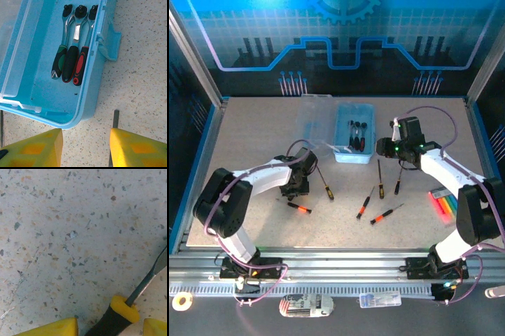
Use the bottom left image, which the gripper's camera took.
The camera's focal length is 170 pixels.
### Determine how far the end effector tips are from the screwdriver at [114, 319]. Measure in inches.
Estimated at 0.5 inches.

